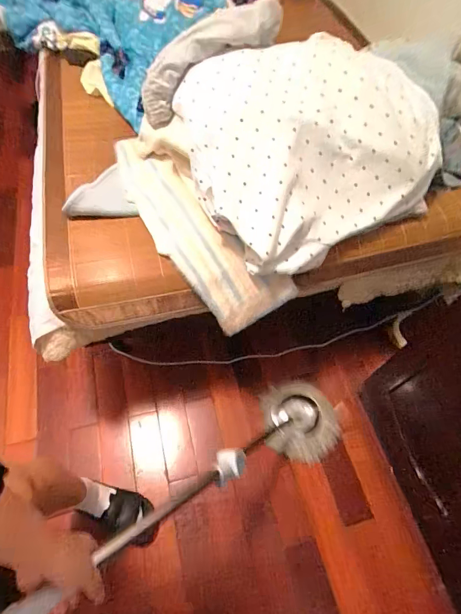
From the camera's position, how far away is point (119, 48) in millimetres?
1170

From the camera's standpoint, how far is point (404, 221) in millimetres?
889

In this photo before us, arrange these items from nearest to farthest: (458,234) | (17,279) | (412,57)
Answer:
1. (458,234)
2. (412,57)
3. (17,279)

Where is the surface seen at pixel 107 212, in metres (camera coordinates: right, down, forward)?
(-0.300, -0.232, 0.862)

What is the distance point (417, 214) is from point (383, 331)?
1.618ft

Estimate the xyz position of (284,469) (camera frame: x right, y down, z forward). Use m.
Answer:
(0.166, 0.500, 1.080)

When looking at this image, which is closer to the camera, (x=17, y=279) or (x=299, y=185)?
(x=299, y=185)

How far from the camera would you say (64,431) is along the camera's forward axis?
1.118 metres

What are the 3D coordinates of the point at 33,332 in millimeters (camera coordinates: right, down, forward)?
(-438, 58, 783)

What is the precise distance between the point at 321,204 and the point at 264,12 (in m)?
0.447

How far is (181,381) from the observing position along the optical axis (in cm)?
122.1

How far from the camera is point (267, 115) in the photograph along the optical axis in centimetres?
74.8

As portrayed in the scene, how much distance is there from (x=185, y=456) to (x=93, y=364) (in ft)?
1.446

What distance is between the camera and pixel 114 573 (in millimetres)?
991

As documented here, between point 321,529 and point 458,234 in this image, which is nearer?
point 458,234

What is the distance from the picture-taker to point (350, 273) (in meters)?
0.900

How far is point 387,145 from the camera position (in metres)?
0.795

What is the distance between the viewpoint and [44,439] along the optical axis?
3.607ft

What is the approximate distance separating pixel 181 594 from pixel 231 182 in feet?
3.620

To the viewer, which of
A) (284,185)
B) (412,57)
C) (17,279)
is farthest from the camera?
(17,279)

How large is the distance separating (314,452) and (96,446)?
2.225 ft

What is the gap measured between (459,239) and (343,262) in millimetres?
336

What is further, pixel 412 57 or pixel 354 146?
pixel 412 57
